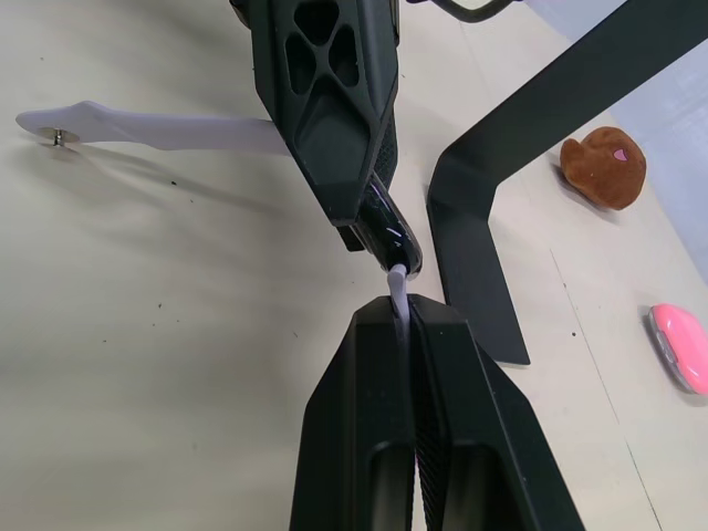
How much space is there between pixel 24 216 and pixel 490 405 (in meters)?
0.13

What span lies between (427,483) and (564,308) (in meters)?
0.26

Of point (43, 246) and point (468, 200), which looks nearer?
point (43, 246)

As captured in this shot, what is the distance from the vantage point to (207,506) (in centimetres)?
11.5

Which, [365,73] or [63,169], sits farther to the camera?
[63,169]

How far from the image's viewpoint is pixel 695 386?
1.114 ft

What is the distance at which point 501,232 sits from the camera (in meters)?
0.29

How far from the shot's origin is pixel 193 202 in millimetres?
156

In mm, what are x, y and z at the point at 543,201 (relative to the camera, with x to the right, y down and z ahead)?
(159, -52, 359)

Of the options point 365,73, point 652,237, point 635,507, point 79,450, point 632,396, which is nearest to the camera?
point 365,73

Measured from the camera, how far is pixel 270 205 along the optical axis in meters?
0.18

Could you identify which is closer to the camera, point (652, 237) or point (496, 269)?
point (496, 269)

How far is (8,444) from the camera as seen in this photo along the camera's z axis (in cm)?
9.7

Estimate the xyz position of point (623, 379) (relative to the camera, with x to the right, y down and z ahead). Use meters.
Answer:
(0.188, 0.082, 0.298)

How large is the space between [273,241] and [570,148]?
34.3cm

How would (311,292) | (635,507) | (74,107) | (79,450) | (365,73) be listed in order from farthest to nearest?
(635,507) → (311,292) → (74,107) → (79,450) → (365,73)

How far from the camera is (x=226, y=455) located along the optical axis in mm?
124

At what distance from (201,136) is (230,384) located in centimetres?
7.5

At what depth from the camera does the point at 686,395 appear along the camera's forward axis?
0.35 metres

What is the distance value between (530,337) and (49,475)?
233 millimetres

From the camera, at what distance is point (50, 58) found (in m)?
0.15

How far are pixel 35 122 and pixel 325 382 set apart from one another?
4.94 inches

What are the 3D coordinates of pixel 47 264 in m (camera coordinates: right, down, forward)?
(-0.086, 0.000, 0.119)
